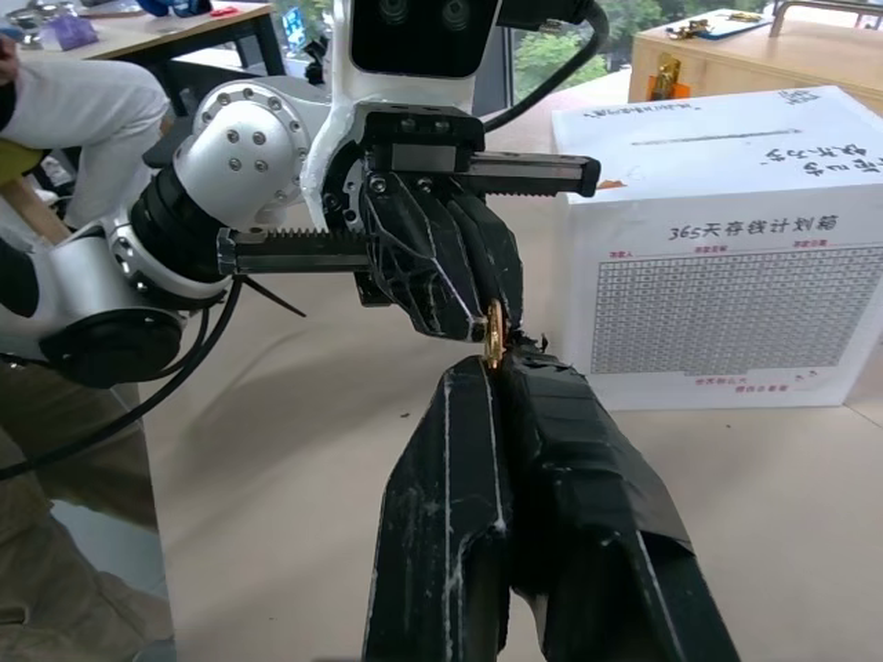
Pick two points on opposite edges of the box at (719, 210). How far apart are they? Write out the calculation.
True size ≈ 18.2 cm
Endpoints: (717, 97), (723, 406)
Apparent size = √((723 − 717)² + (406 − 97)²) = 309 px
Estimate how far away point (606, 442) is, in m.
0.067
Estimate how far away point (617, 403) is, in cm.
33.2
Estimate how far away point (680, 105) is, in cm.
31.9
